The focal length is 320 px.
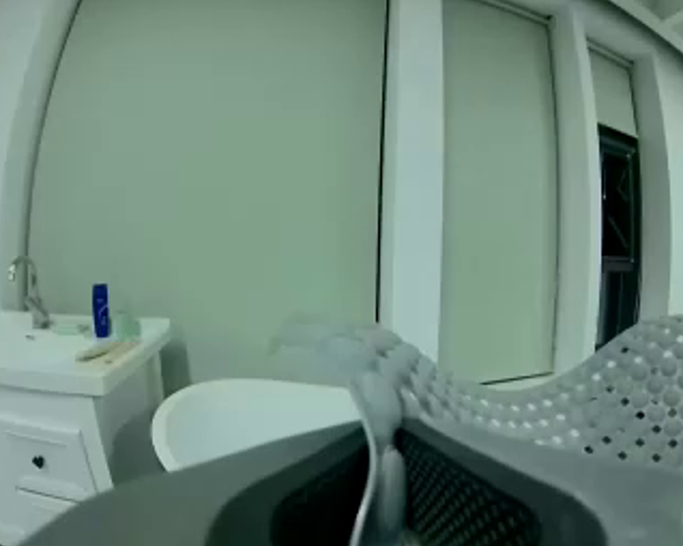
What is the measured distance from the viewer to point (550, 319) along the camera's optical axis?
1.45 meters

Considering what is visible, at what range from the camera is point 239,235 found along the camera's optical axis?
1.23m

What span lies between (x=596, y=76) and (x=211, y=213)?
2.26m

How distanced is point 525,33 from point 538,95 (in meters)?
0.39

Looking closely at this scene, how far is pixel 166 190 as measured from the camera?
117.3 centimetres

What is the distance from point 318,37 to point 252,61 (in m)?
0.30

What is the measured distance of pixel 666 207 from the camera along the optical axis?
135.7cm

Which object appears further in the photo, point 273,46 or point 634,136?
point 634,136

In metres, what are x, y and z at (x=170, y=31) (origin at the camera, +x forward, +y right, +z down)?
(1.119, -0.757, -1.003)

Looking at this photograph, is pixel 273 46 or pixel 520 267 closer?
pixel 273 46

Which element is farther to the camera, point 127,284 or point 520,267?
point 520,267

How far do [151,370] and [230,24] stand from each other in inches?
54.19

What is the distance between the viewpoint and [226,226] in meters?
1.22

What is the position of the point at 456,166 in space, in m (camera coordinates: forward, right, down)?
(1.327, 0.502, -0.473)

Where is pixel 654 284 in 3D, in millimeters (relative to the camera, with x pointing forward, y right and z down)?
(1468, 1913, 101)

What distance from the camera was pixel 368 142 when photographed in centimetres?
128.0

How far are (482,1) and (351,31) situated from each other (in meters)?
0.79

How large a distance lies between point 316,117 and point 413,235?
622mm

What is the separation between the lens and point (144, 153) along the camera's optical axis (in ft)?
3.77

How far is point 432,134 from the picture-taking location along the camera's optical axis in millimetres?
1172

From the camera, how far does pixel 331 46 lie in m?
1.22
